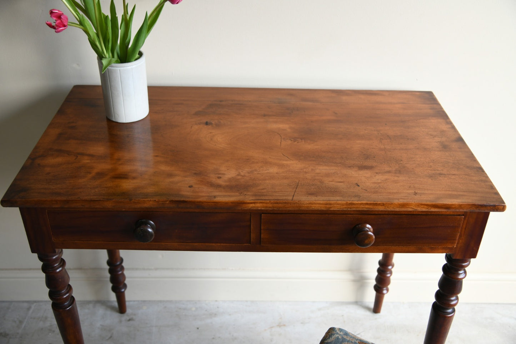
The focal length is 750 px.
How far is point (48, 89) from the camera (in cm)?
204.2
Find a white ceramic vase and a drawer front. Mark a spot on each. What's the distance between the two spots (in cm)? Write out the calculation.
White ceramic vase: at (125, 90), depth ≈ 178.7 cm
Drawer front: at (162, 222), depth ≈ 165.2 cm
Difference in the image plane ≈ 32.3 cm
Depth difference = 178.7 - 165.2 = 13.5 cm
Straight-line distance = √(difference in the image plane² + depth difference²) = √(32.3² + 13.5²) = 35.0 cm
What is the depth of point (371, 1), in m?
1.937
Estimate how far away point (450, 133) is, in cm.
183.2
